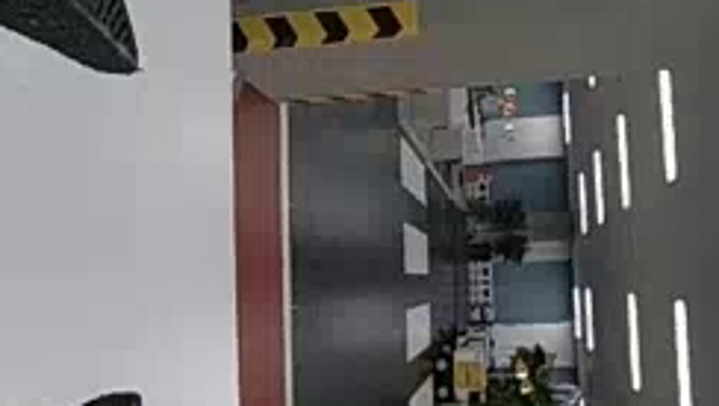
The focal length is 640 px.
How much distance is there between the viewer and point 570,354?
11.980m

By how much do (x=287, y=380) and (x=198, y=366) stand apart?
2626 mm

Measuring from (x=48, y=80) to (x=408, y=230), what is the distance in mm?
6556

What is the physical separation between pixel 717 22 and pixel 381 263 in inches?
143.41

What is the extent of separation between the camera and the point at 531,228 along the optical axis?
12232 millimetres

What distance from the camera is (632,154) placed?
7.871 meters

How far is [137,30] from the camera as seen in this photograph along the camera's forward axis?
0.494 metres

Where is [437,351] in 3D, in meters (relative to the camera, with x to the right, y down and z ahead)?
(1.078, 2.047, 8.675)

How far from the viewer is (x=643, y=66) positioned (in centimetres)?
266.5

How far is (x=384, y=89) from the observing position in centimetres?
294.9

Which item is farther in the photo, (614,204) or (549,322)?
(549,322)

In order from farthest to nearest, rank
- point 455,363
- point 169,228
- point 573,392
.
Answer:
point 573,392
point 455,363
point 169,228

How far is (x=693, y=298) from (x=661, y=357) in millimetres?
1480

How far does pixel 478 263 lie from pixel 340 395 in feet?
29.201

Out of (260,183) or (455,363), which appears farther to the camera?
(455,363)

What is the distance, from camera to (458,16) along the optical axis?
2202mm

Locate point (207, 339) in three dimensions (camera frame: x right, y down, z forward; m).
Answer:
(-0.134, 0.122, 0.570)

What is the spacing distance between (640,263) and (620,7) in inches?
243.88

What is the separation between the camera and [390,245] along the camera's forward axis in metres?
5.977

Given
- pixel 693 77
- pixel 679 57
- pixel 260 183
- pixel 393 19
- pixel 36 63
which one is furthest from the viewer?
pixel 693 77

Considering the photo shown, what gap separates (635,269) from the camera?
26.201 ft

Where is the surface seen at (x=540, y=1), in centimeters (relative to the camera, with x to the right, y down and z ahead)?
(60.6, -67.2, 212.9)

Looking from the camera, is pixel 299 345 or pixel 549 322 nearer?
pixel 299 345
